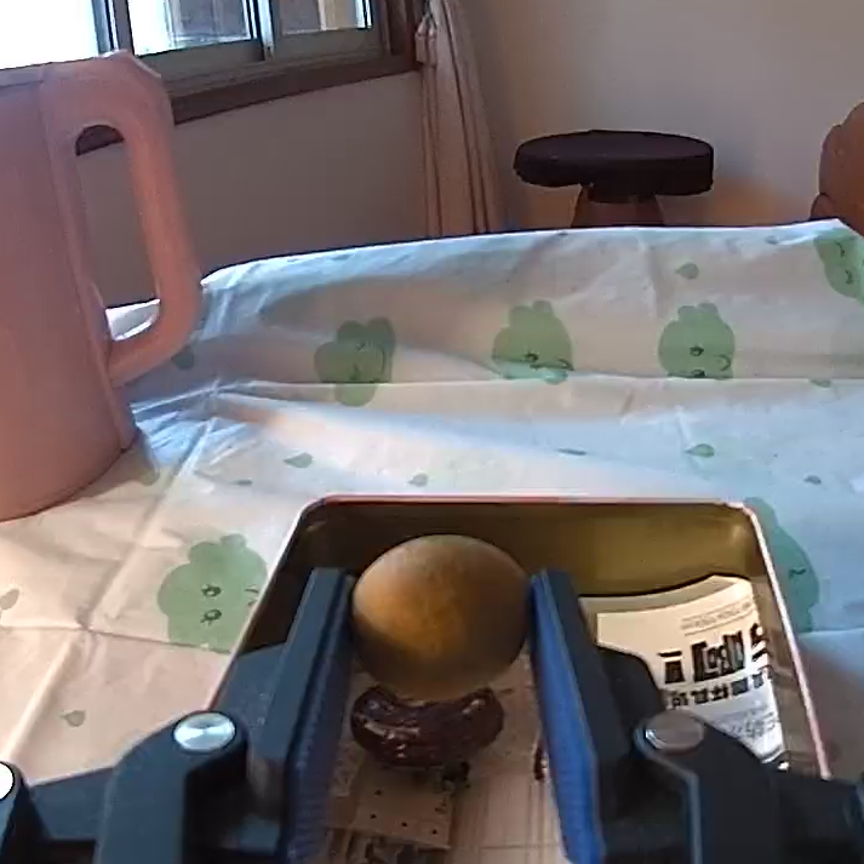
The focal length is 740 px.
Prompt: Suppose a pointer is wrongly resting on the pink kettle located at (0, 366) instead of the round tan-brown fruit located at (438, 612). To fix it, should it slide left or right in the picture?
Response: Right.

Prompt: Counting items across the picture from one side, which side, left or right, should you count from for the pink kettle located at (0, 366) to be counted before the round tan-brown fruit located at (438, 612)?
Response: Left.

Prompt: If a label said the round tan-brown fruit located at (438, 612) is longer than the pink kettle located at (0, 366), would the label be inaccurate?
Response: Yes.

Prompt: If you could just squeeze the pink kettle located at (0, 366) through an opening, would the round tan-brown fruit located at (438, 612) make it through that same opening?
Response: Yes.

